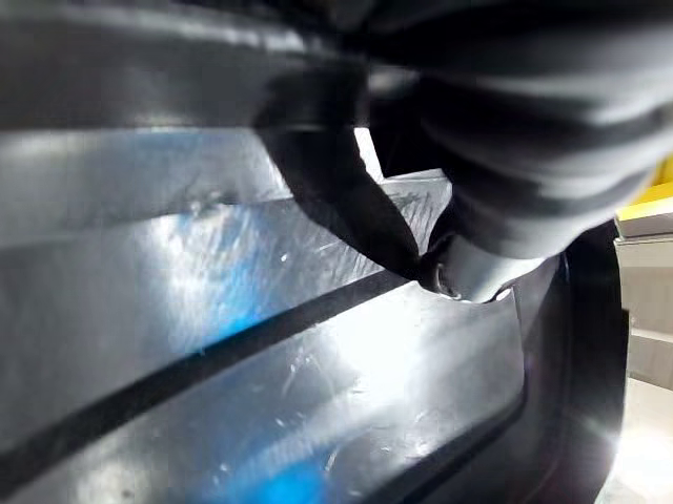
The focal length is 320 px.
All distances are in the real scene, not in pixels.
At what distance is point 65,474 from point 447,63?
0.407 ft

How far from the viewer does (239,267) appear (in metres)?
0.092

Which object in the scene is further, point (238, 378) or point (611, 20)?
point (238, 378)

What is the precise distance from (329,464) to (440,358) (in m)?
0.061

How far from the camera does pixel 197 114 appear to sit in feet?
0.248

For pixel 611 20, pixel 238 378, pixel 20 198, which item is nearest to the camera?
pixel 611 20

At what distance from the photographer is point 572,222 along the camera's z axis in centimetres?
5.9

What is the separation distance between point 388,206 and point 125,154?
77 millimetres

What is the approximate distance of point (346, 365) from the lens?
0.392ft

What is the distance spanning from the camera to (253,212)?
92 millimetres

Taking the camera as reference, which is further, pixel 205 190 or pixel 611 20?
pixel 205 190

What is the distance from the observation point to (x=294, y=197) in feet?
0.317

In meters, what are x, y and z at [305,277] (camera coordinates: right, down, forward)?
(-0.013, 0.006, 0.101)

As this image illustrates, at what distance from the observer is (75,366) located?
7.7 centimetres

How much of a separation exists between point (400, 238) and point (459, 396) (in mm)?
89

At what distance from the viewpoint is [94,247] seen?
7.7 cm

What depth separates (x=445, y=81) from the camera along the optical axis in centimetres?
5.9

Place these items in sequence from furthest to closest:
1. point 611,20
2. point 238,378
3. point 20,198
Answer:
1. point 238,378
2. point 20,198
3. point 611,20

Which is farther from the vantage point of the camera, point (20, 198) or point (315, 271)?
point (315, 271)

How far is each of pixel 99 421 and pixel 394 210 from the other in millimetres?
105

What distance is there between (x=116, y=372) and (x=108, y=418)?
0.012m

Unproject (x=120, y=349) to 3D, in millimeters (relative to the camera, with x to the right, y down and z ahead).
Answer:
(-59, 23, 82)

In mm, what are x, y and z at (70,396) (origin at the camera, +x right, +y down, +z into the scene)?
(-68, 34, 78)
